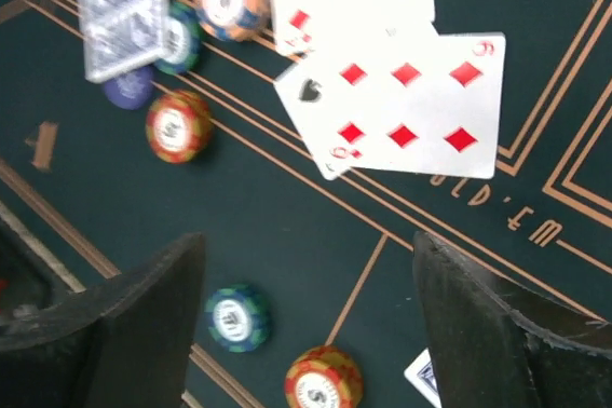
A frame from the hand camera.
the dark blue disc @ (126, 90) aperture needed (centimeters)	2.5
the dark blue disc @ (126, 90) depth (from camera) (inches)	12.6
